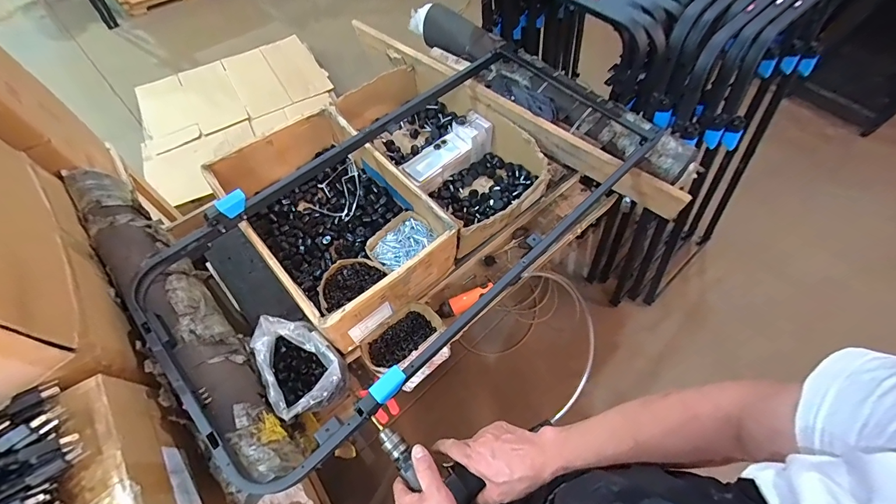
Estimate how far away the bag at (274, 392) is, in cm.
75.3
